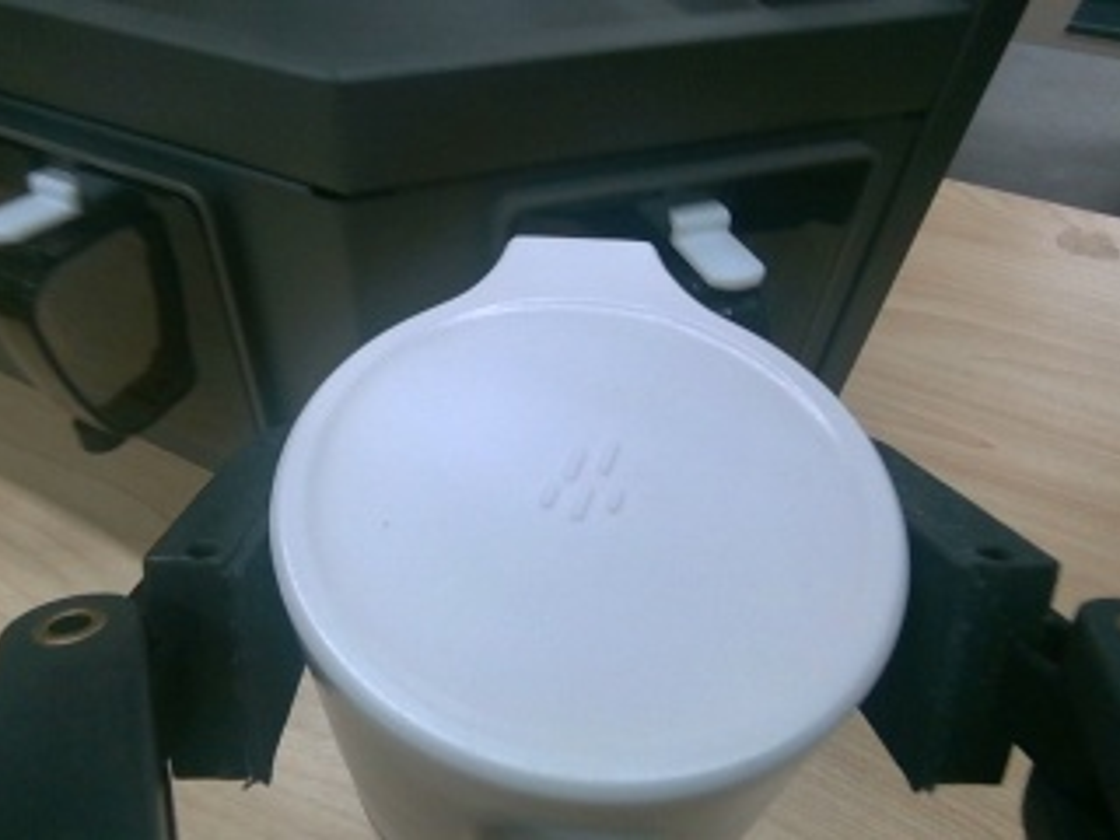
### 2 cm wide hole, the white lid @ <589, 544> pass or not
no

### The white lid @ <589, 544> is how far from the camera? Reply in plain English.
6.7 cm, roughly.

